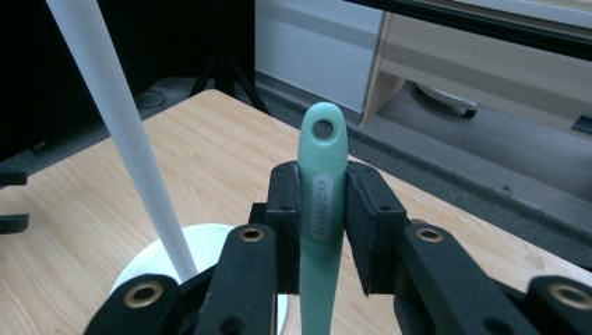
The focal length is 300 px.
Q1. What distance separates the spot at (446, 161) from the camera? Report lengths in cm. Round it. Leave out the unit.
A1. 145

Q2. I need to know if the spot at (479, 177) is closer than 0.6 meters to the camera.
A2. nope

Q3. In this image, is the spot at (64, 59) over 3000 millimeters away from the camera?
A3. nope

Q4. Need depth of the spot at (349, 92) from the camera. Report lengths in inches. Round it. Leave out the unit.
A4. 62

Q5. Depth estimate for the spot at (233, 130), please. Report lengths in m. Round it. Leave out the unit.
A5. 0.61

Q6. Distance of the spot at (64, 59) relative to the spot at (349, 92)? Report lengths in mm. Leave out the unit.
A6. 1269

